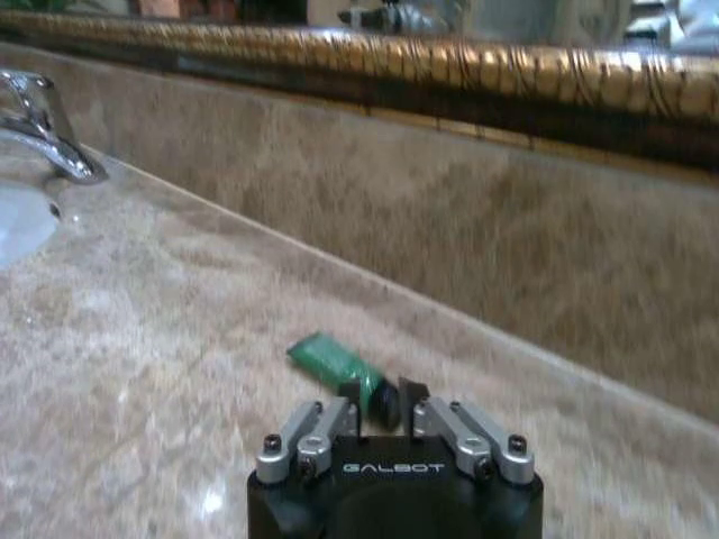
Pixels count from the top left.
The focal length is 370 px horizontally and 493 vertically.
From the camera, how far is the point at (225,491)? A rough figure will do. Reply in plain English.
In camera coordinates, the point at (225,491) has a depth of 22 centimetres.
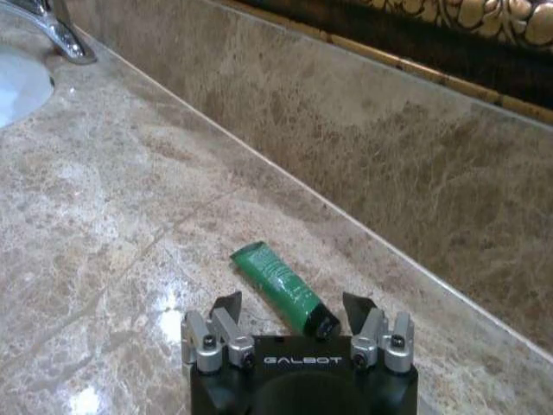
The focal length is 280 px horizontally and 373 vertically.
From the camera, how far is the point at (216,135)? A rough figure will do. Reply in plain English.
In camera coordinates, the point at (216,135) has a depth of 40 centimetres.
